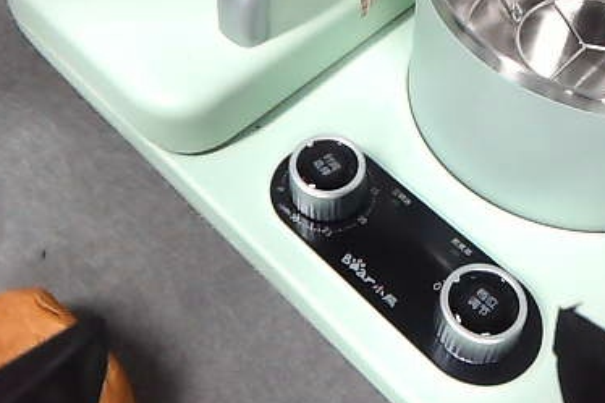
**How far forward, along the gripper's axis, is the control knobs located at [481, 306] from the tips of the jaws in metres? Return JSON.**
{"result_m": 0.134}

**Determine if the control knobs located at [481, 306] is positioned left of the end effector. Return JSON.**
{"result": false}

